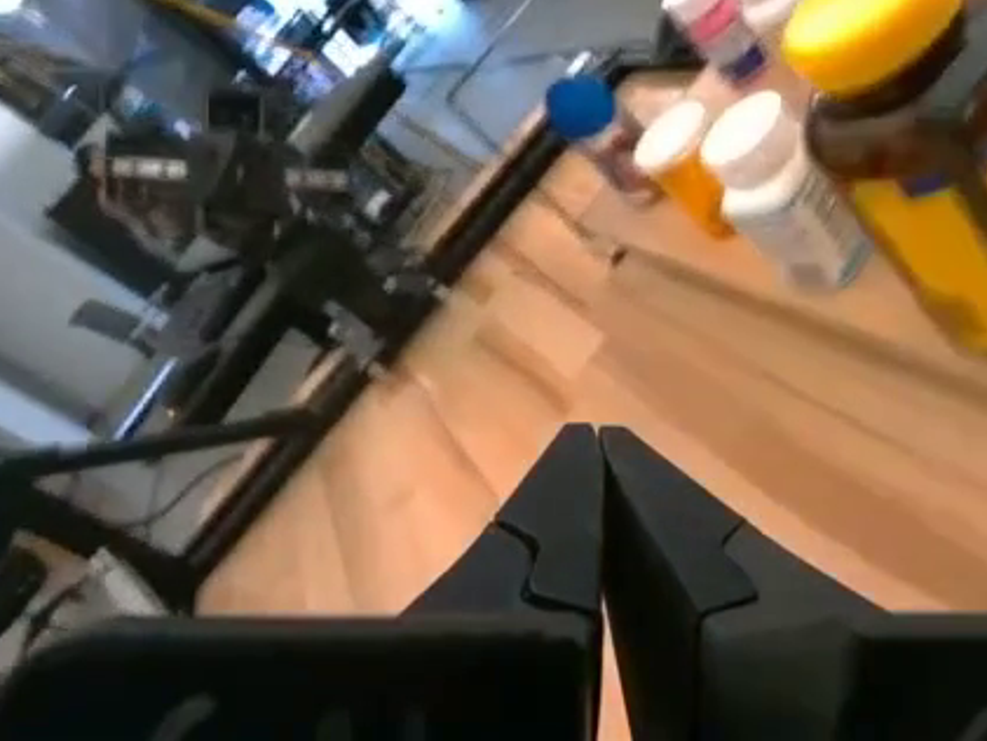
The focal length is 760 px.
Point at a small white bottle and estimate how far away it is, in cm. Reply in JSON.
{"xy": [784, 209], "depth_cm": 31.7}
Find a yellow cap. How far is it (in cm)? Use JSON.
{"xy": [868, 22], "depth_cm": 20.1}
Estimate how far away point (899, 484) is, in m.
0.32
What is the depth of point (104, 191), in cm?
54.8
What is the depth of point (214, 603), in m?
0.75
